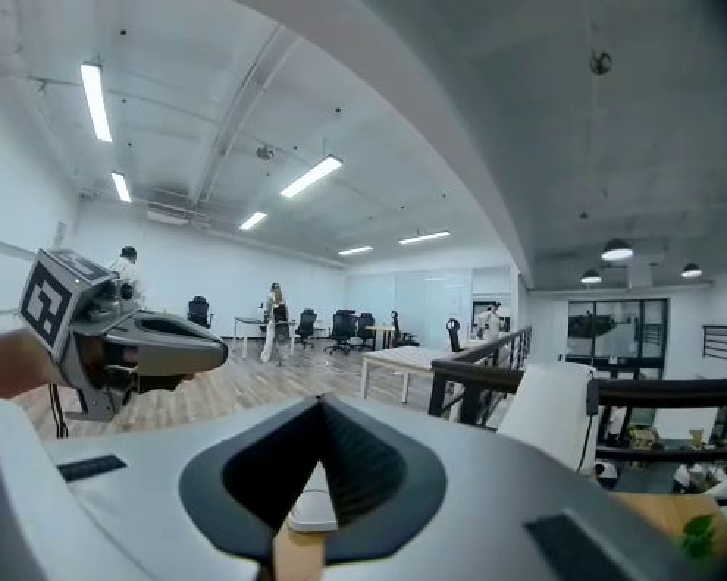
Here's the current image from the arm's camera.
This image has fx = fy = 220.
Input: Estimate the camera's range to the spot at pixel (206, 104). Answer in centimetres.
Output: 164.9
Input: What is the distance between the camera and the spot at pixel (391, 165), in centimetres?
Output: 339.1
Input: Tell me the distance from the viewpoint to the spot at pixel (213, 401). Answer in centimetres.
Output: 193.9
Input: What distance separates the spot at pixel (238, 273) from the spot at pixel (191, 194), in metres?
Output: 2.208
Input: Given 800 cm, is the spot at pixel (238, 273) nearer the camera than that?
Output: yes
